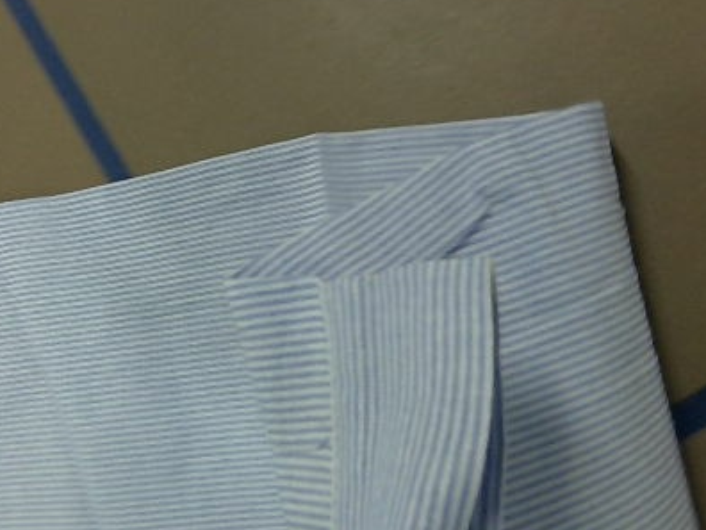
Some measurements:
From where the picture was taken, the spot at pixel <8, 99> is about 0.33 m away.
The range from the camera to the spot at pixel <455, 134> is 0.27 m.
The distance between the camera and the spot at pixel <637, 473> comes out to 0.22 m.
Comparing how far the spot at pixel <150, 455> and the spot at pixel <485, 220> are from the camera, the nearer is the spot at pixel <485, 220>.
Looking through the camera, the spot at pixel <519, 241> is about 0.24 m away.
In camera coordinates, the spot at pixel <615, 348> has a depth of 0.23 m.
